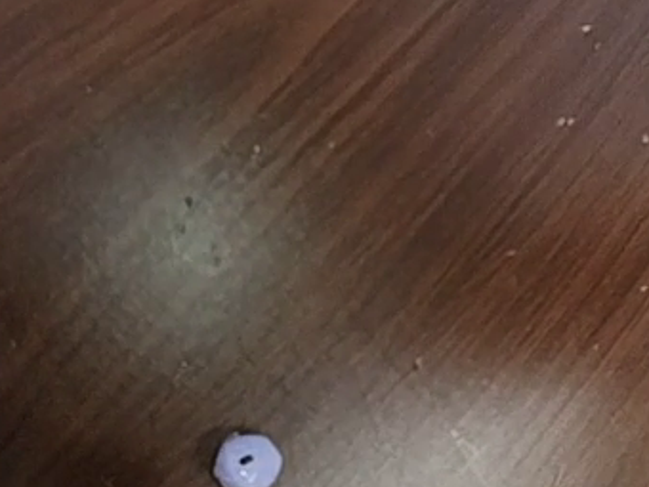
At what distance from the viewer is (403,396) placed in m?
0.18

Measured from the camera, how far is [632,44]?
243 millimetres

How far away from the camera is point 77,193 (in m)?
0.17

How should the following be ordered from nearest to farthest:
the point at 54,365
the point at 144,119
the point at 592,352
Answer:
the point at 54,365 < the point at 144,119 < the point at 592,352

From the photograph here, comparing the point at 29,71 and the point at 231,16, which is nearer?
the point at 29,71

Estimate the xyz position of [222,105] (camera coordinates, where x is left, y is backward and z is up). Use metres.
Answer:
(0.030, -0.186, 0.041)

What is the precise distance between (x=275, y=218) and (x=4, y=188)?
0.255 ft

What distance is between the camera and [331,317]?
182 millimetres

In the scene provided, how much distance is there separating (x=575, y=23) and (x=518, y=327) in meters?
0.13

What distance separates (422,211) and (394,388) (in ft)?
0.18

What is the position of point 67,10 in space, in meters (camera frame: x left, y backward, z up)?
(0.078, -0.178, 0.072)

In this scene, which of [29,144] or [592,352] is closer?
[29,144]

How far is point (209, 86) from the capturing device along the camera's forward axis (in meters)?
0.19

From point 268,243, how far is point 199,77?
0.178 ft

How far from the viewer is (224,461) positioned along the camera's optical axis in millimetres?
156

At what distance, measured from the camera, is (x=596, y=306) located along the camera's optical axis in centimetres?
21.0

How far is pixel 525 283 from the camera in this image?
7.99 inches

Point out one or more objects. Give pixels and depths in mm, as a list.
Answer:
- earbud (249, 466): 155 mm
